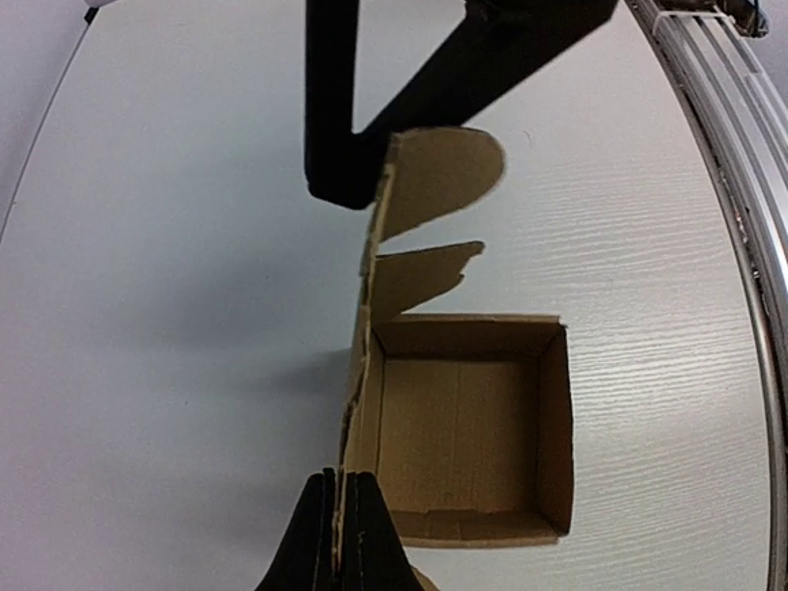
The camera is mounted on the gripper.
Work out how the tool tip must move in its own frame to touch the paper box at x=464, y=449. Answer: right 0.073 m, down 0.121 m, forward 0.116 m
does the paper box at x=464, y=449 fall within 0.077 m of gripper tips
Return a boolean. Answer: false
